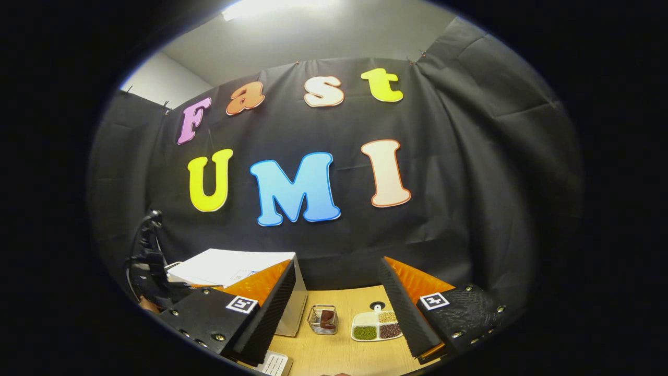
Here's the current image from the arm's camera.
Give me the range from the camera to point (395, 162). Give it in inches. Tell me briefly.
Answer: In camera coordinates, point (395, 162) has a depth of 25.5 in.
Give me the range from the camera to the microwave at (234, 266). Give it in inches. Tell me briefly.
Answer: In camera coordinates, the microwave at (234, 266) has a depth of 15.8 in.
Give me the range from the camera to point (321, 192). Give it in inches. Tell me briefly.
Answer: In camera coordinates, point (321, 192) has a depth of 25.5 in.
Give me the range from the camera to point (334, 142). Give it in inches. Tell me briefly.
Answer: In camera coordinates, point (334, 142) has a depth of 25.9 in.
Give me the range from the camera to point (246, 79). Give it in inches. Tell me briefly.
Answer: In camera coordinates, point (246, 79) has a depth of 24.8 in.
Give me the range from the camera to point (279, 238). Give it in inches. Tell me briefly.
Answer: In camera coordinates, point (279, 238) has a depth of 24.8 in.
